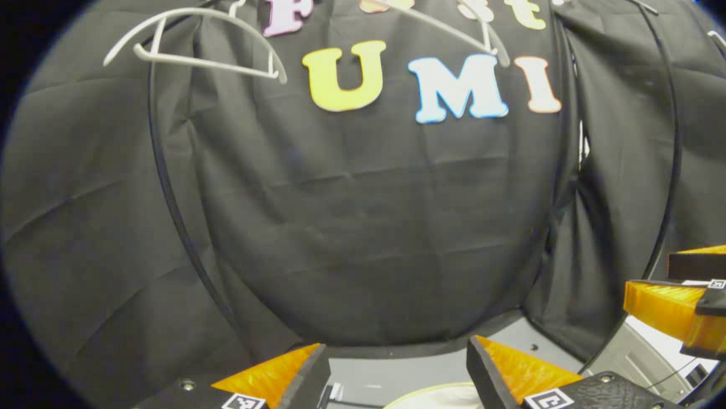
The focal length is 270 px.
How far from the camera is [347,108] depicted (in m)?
0.831

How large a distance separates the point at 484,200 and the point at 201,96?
1.117 m

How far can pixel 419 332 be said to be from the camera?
3.449 feet

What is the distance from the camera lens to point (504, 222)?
83.9cm

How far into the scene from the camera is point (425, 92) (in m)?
0.789

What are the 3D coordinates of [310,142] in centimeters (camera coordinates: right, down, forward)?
(-17.5, -23.2, 85.6)

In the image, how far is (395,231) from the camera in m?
0.912

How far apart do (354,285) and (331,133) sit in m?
0.634

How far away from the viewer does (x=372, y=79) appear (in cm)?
79.5

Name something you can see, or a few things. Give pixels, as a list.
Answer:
- black curved rail (165, 180)

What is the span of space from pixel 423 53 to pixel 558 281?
1.159 metres

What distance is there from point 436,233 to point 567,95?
30.44 inches

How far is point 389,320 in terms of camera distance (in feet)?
3.413

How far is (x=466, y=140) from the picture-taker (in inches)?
31.44

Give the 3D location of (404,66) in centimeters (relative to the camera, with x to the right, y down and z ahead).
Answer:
(12.3, -51.7, 77.3)
